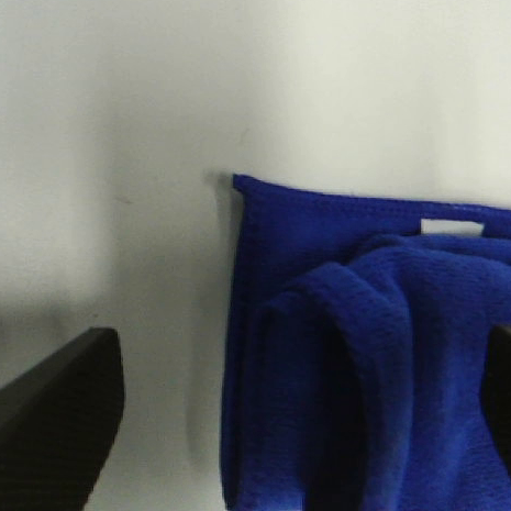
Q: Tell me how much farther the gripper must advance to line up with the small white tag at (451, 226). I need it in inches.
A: 2.5in more.
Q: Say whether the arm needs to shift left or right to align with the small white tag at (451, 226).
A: From what I can see, right.
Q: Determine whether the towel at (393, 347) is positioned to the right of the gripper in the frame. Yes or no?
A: yes
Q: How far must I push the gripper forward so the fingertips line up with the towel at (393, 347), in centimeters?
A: 0.8cm.
